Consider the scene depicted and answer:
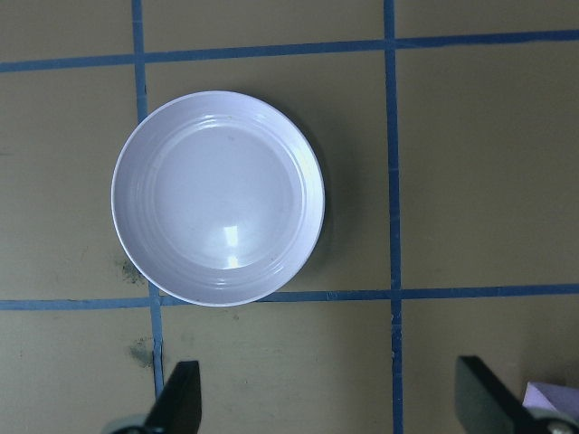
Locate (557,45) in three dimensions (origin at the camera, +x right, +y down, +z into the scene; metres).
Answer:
(0.246, -0.158, 0.388)

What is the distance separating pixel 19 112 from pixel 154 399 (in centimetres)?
32.2

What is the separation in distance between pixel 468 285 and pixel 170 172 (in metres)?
0.310

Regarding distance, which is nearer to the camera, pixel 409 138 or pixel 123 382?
pixel 409 138

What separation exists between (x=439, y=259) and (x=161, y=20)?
0.356 m

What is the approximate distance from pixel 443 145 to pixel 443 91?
0.050 m

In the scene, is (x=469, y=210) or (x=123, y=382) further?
(x=123, y=382)

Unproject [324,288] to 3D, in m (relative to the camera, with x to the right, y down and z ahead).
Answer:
(0.029, 0.074, 0.414)

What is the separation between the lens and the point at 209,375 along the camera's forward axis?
42.6 cm

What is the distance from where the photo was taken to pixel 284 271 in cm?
39.6

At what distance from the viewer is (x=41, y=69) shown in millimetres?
414

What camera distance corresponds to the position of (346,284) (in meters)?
0.413

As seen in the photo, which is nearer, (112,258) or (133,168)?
(133,168)

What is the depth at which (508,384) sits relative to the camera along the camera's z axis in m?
0.411

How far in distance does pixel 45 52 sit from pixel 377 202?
1.182 ft

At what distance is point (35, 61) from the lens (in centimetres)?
41.4

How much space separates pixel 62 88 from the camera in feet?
1.359

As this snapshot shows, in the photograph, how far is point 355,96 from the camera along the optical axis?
40.1 cm

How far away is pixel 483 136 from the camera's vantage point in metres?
0.397

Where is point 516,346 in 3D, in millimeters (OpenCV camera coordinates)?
(217, 130, 408)

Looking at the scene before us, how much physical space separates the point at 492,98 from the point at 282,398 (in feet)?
1.176
